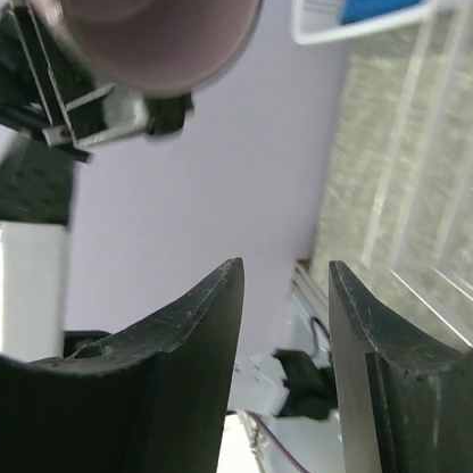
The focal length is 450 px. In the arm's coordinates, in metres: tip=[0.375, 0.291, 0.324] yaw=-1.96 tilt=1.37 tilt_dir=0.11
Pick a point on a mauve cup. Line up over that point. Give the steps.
Mauve cup: at (158, 16)
Going straight down, the gripper lands: right of the picture
Offset right in the picture ≈ -0.069 m
Offset up in the picture ≈ 0.124 m
Picture right, in the arm's axes = (cos(yaw), sin(yaw)) = (cos(-1.96), sin(-1.96)) = (-0.379, -0.925)
Picture up, in the arm's axes = (-sin(yaw), cos(yaw)) = (0.925, -0.379)
Move = offset right × picture right + offset up × picture up = -0.069 × (-0.379, -0.925) + 0.124 × (0.925, -0.379) = (0.141, 0.017) m
Target = tip + move = (0.375, 0.291) + (0.141, 0.017) = (0.516, 0.308) m
Length of the move = √(0.141² + 0.017²) = 0.142 m
Already lined up (within 0.02 m)? 0.142 ≥ 0.02, so no
